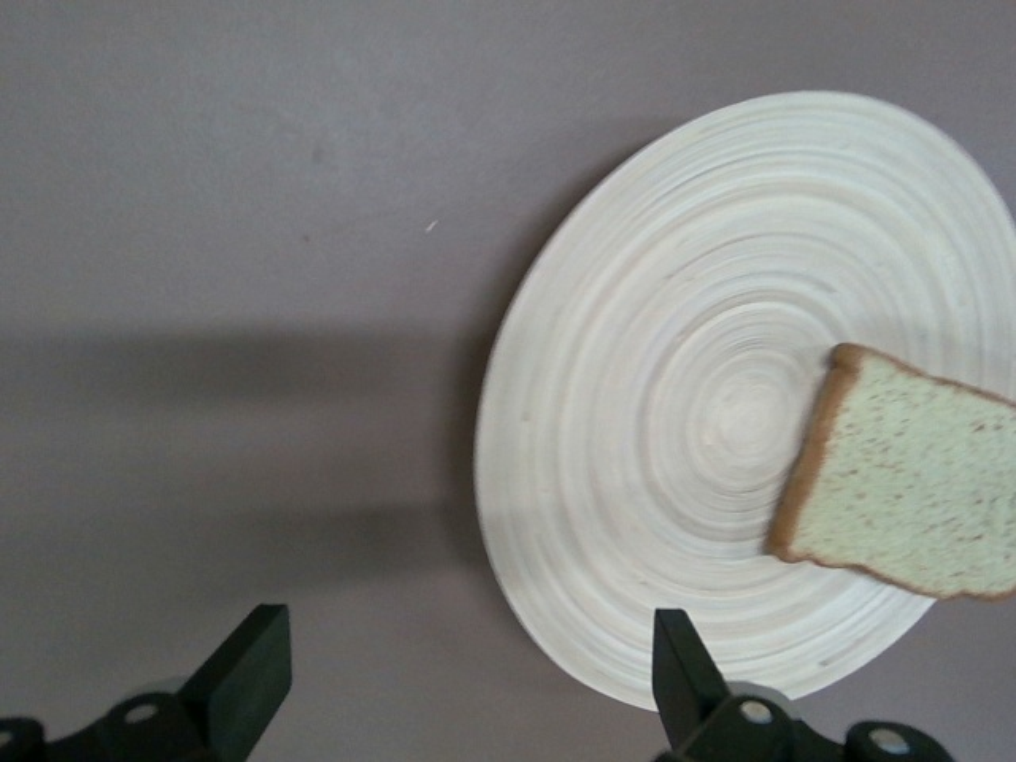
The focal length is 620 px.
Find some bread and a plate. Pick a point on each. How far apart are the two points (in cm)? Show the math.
Bread: pixel (913, 477), depth ≈ 30.7 cm
Plate: pixel (635, 413), depth ≈ 28.6 cm
Difference in the image plane ≈ 14.8 cm
Depth difference = 30.7 − 28.6 = 2.1 cm
Total distance = √(difference in the image plane² + depth difference²) = √(14.8² + 2.1²) = 14.9 cm
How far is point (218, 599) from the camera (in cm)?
25.7
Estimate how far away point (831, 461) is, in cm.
30.5
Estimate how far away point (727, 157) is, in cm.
25.1
